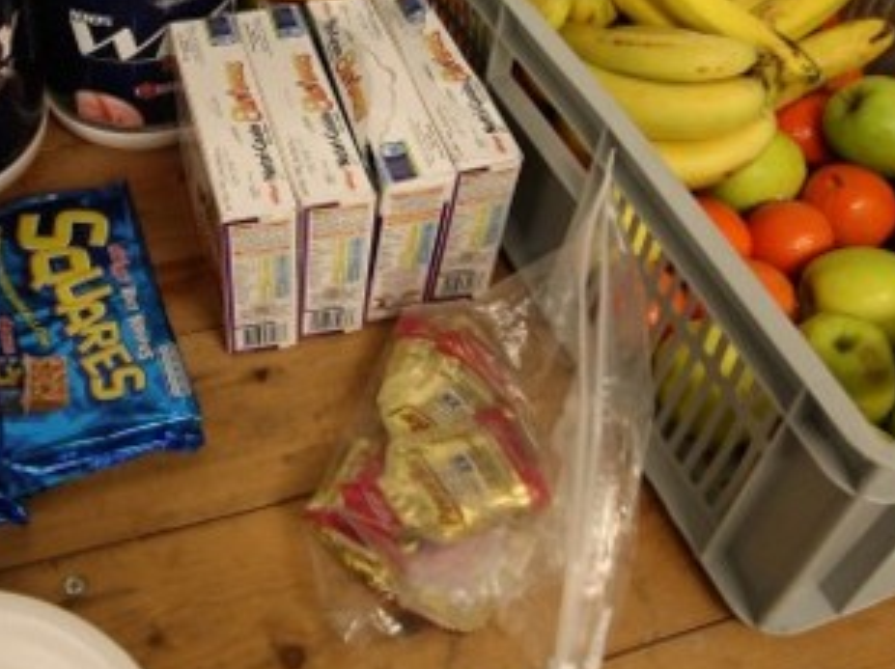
How far back from the lens is the clear plastic bag at [499, 461]? Give it in centimetres. -> About 66.9 cm
